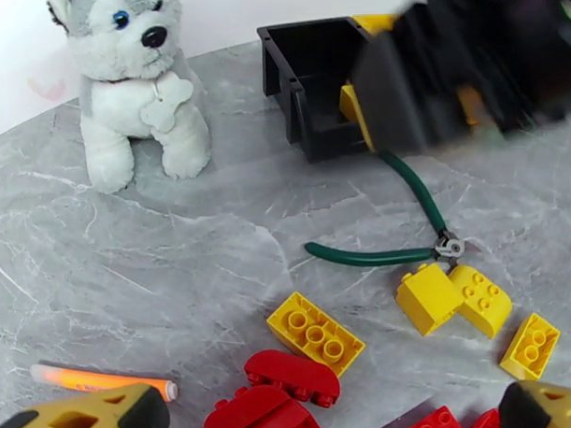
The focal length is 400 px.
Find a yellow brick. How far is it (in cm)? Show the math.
Pixel: (316, 332)
Opposite edges: (278, 307), (351, 364)
Apparent size = sqrt((351 - 278)**2 + (364 - 307)**2) = 93 px
True size ~ 6.5 cm
Depth = focal length * true size / apparent size = 400 * 6.5 / 93 = 28.0 cm
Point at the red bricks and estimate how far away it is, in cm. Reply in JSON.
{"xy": [261, 427], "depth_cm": 21.1}
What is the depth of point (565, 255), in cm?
34.5
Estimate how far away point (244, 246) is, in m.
0.32
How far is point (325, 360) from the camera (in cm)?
25.4
